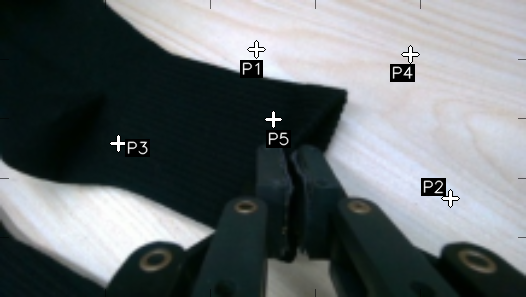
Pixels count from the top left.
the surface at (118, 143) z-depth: 12 centimetres
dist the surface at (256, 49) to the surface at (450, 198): 11 centimetres
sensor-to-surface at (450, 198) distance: 10 centimetres
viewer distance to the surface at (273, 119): 11 centimetres
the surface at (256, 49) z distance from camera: 15 centimetres
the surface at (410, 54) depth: 13 centimetres
